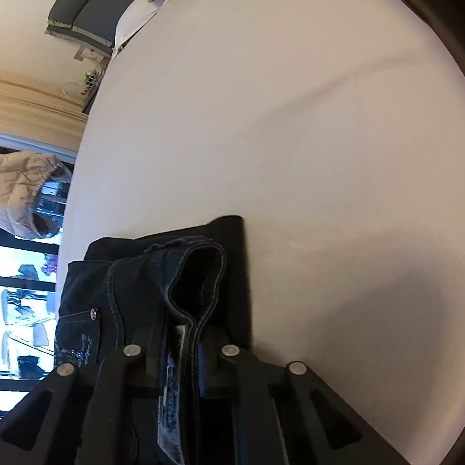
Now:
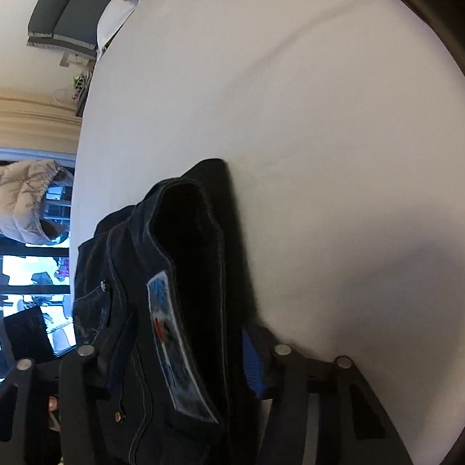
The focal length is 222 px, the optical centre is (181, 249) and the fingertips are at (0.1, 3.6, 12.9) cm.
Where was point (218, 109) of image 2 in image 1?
[243, 145]
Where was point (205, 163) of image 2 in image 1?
[224, 219]
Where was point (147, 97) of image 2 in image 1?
[160, 111]
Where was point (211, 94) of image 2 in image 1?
[236, 124]
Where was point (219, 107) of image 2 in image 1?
[244, 142]
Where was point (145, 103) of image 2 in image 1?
[156, 118]
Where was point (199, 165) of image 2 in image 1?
[218, 220]
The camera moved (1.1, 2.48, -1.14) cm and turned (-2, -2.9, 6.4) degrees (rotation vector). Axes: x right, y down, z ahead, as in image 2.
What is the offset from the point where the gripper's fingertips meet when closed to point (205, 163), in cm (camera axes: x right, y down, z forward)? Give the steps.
Match in image 1: (224, 219)
Lens distortion: too large to triangulate
Depth ~ 13.5 cm
Right of the camera ~ 1.6 cm
Down from the camera ~ -5.5 cm
Offset = (right, down, depth) - fingertips = (1.6, -5.5, 13.5) - (0.1, 3.6, 12.9) = (1.5, -9.1, 0.6) cm
Would the fingertips close on that exact spot? no
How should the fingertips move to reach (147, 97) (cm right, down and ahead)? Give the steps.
Match in image 1: (160, 111)
Lens distortion: too large to triangulate
Depth ~ 24.0 cm
Right of the camera ~ -4.4 cm
Down from the camera ~ -20.1 cm
Offset = (right, down, depth) - fingertips = (-4.4, -20.1, 24.0) - (0.1, 3.6, 12.9) = (-4.5, -23.7, 11.1) cm
Would the fingertips close on that exact spot? no
